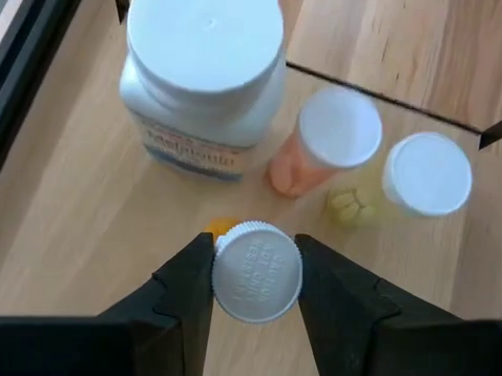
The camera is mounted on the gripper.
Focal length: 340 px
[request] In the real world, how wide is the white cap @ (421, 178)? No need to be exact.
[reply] 28 millimeters
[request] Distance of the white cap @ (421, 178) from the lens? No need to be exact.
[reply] 107 millimeters
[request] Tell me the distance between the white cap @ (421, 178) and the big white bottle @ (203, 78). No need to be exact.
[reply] 76 millimeters
